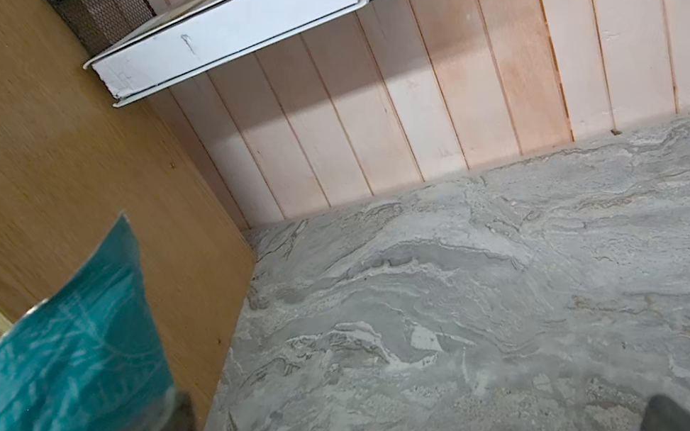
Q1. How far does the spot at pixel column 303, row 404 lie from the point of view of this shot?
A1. 17.7 in.

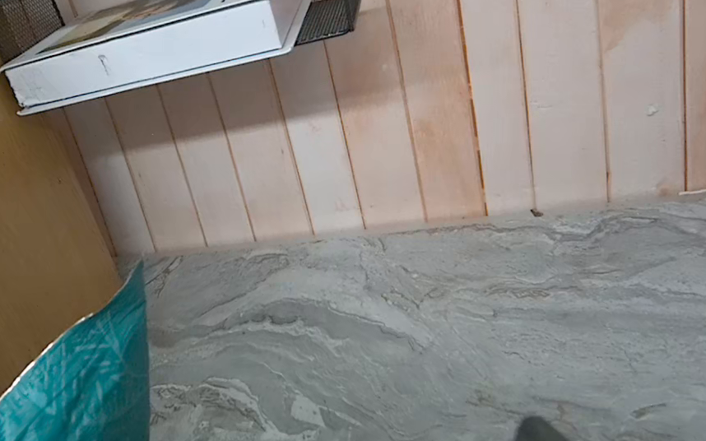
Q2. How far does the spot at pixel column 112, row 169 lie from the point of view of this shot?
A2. 26.2 in.

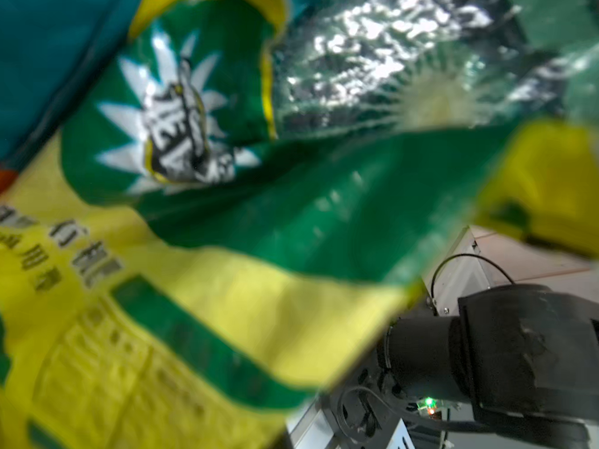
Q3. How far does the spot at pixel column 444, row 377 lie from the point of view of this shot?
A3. 10.2 in.

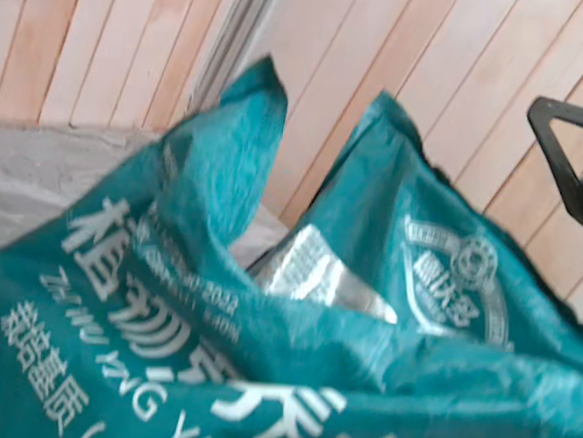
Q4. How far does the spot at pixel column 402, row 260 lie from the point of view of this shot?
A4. 12.0 in.

